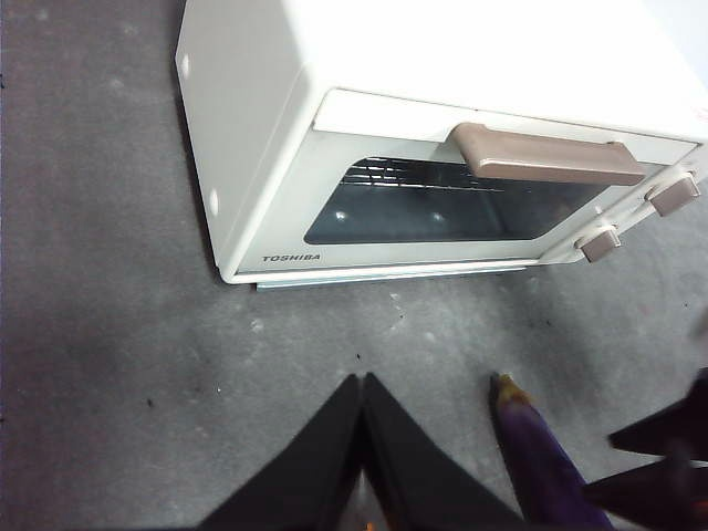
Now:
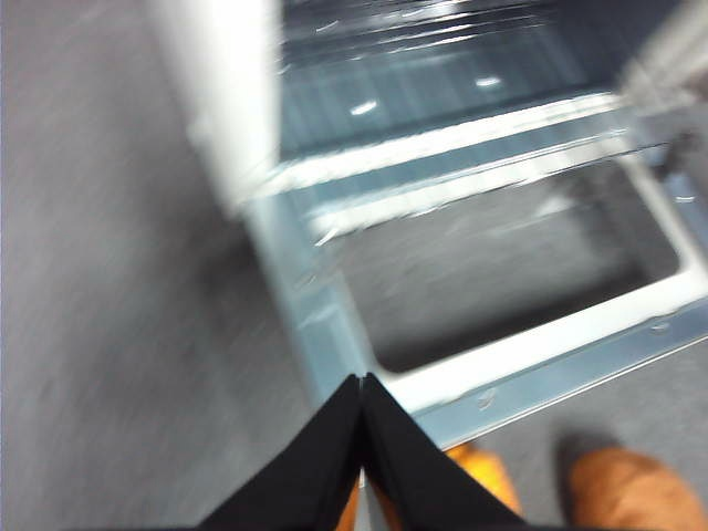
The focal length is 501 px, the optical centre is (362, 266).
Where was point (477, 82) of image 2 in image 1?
[429, 213]
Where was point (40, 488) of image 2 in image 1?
out of view
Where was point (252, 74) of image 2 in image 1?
[305, 170]
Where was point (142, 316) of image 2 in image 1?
[114, 357]
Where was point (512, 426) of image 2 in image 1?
hidden
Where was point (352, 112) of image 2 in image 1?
[332, 214]
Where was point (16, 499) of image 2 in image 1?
out of view
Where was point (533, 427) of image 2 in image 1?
hidden
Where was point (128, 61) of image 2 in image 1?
[141, 130]
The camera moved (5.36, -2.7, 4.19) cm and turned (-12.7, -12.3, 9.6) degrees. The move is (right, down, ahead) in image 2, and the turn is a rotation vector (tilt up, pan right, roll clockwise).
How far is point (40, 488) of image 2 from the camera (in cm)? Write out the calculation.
Same point in image 1: out of view, so can't triangulate
Depth by eye: about 25.4 cm
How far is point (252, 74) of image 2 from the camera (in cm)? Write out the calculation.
Same point in image 1: (305, 170)
Lens distortion: small
Corrected for the turn = (305, 170) rotated by (12.7, 12.3, -9.6) degrees = (387, 51)
Shift in x = 387 - 252 = 135 px
Pixels from centre = 387 - 362 = 25 px
Depth = (focal length * move right - pixels from centre * move ahead) / shift = (501 * 5.36 - 25 * 4.19) / 135 = (2685.36 - 104.75) / 135 = 2580.61 / 135 = 19.1 cm
